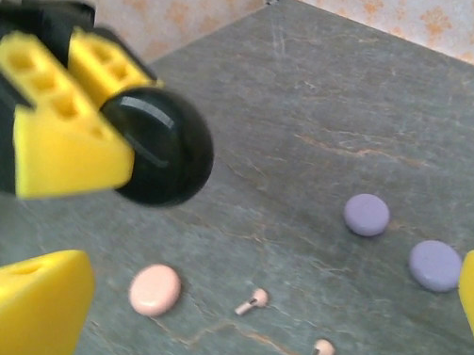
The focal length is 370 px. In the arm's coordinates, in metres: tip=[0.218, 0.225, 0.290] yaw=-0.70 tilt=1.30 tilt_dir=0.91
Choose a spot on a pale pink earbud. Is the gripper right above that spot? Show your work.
Pale pink earbud: pixel (259, 298)
Going straight down, the gripper lands: below the image
Offset right in the image ≈ -0.047 m
Offset up in the image ≈ 0.111 m
Image right, in the arm's axes = (cos(yaw), sin(yaw)) = (cos(-0.70), sin(-0.70)) = (0.765, -0.644)
Image up, in the arm's axes = (-sin(yaw), cos(yaw)) = (0.644, 0.765)
Move = offset right * image right + offset up * image up = -0.047 * (0.765, -0.644) + 0.111 * (0.644, 0.765) = (0.036, 0.115) m
Target = tip + move = (0.218, 0.225) + (0.036, 0.115) = (0.254, 0.340) m
Distance to move = sqrt(0.036^2 + 0.115^2) = 0.121 m
Lined up (within 0.02 m)? 0.121 >= 0.02, so no
